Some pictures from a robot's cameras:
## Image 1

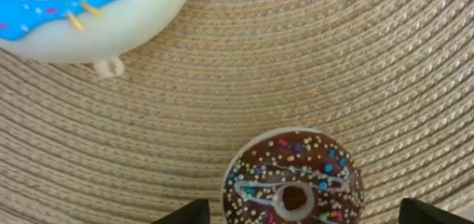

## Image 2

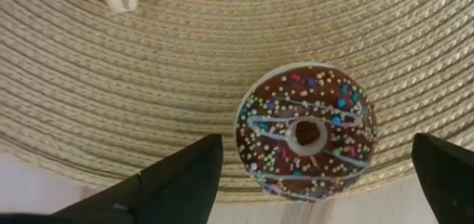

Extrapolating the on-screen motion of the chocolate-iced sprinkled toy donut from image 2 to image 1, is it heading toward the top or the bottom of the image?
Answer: the bottom
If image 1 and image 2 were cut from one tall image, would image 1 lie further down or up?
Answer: up
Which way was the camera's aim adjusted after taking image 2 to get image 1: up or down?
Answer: up
